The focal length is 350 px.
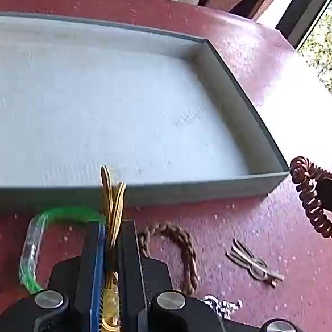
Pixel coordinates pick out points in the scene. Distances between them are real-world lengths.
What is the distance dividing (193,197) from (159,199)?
3.2 cm

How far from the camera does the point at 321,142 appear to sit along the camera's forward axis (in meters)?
0.461

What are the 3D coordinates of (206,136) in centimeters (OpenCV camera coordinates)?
(4.1, -2.9, 35.5)

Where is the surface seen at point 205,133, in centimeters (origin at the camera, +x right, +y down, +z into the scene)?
(4.1, -3.3, 35.9)

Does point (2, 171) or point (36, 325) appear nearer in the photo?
point (36, 325)

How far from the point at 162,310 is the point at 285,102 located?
1.530 feet

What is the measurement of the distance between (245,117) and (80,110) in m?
0.177

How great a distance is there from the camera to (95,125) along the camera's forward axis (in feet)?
0.995

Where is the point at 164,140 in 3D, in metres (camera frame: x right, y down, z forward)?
(-0.001, -0.023, 0.327)

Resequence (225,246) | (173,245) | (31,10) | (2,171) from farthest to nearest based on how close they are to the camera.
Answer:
1. (31,10)
2. (225,246)
3. (173,245)
4. (2,171)

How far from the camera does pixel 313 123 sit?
486 mm

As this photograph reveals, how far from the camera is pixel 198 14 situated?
0.557m

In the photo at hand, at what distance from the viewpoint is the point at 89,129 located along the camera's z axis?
0.297 meters

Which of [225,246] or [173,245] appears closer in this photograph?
[173,245]

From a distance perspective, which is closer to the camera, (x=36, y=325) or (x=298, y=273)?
(x=36, y=325)

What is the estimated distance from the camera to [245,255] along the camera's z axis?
287 mm

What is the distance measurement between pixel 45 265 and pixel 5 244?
0.100 ft

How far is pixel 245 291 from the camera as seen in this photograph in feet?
0.881

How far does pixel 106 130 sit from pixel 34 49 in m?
0.124

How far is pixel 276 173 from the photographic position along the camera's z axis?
315mm

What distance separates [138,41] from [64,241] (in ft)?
0.849

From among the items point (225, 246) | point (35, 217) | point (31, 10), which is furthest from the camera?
point (31, 10)

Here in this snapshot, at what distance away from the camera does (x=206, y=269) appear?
0.267 metres
